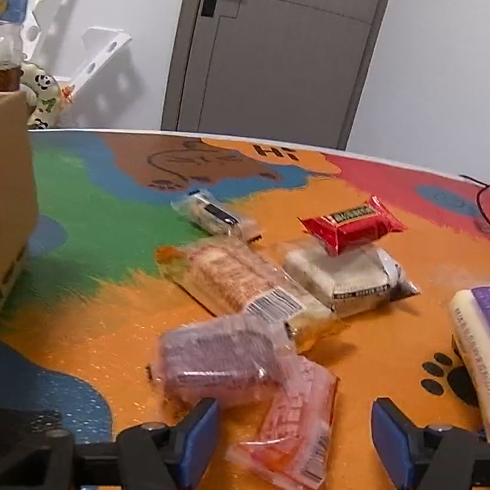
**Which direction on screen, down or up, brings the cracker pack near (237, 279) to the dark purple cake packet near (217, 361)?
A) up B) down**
B

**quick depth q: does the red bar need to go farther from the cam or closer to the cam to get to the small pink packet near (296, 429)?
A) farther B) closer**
B

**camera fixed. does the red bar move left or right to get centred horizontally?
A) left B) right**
A

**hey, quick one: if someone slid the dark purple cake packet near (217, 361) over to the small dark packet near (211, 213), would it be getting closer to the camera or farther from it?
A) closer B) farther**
B

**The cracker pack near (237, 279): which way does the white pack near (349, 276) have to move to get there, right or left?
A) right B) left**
B

